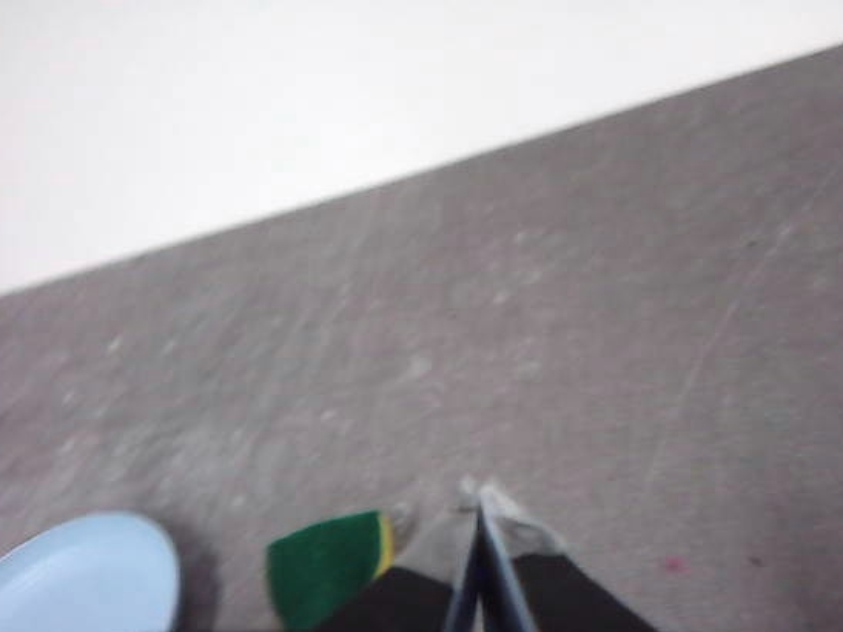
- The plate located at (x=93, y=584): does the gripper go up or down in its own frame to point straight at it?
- Down
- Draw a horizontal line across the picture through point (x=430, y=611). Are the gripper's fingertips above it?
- Yes
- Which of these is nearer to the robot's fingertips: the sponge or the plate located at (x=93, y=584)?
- The sponge
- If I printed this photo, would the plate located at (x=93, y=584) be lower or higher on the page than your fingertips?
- Lower
